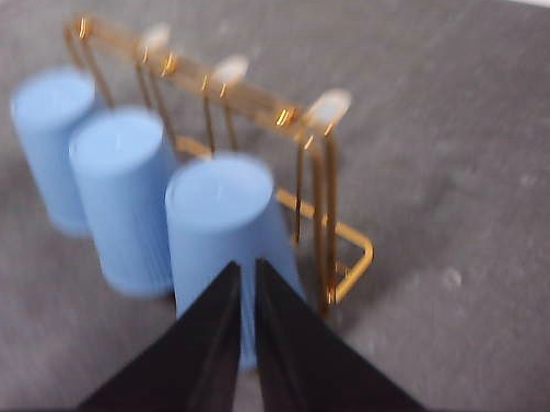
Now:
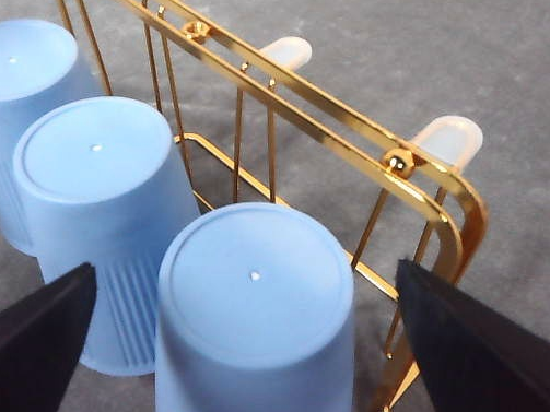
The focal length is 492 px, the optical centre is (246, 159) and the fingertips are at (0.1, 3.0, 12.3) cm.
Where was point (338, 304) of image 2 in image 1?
[264, 195]
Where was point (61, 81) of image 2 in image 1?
[89, 109]
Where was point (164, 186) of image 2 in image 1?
[162, 162]
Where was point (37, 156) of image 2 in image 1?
[84, 150]
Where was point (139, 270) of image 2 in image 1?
[154, 210]
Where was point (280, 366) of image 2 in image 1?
[232, 228]
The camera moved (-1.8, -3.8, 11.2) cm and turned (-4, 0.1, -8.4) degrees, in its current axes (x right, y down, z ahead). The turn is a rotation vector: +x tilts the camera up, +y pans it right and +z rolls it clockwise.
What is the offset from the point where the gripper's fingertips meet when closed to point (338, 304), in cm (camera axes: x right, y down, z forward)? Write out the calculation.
In image 1: (264, 195)
Lens distortion: small
With the camera's turn undone = (264, 195) rotated by (4, -0.1, 8.4) degrees = (260, 163)
Disparity in y = 163 − 304 = -141 px
Pixels from centre = 163 − 159 = 4 px
Depth = (focal length × move down − pixels from centre × move ahead) ÷ disparity = (492 × (-3.8) − 4 × 11.2) ÷ (-141) = (-1869.6 − 44.8) ÷ (-141) = -1914.4 ÷ (-141) = 13.6 cm
Right of the camera = (x − centre x) × depth ÷ focal length = (338 − 246) × 13.6 ÷ 492 = 2.5 cm
Down from the camera = (y − centre y) × depth ÷ focal length = (304 − 159) × 13.6 ÷ 492 = 4.0 cm
Offset = (right, down, depth) − fingertips = (2.5, 4.0, 13.6) − (0.1, 3.0, 12.3) = (2.4, 1.0, 1.3) cm
Between the fingers? maybe
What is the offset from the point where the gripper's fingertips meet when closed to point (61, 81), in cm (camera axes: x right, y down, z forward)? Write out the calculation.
In image 1: (89, 109)
Lens distortion: small
With the camera's turn undone = (89, 109) rotated by (4, -0.1, 8.4) degrees = (98, 51)
Disparity in x = 98 − 61 = 37 px
Pixels from centre = 98 − 246 = -148 px
Depth = (focal length × move right − pixels from centre × move ahead) ÷ disparity = (492 × (-1.8) − (-148) × 11.2) ÷ 37 = (-885.6 − (-1657.6)) ÷ 37 = 772 ÷ 37 = 20.9 cm
Right of the camera = (x − centre x) × depth ÷ focal length = (61 − 246) × 20.9 ÷ 492 = -7.9 cm
Down from the camera = (y − centre y) × depth ÷ focal length = (81 − 159) × 20.9 ÷ 492 = -3.3 cm
Offset = (right, down, depth) − fingertips = (-7.9, -3.3, 20.9) − (0.1, 3.0, 12.3) = (-8.0, -6.3, 8.6) cm
Between the fingers? no
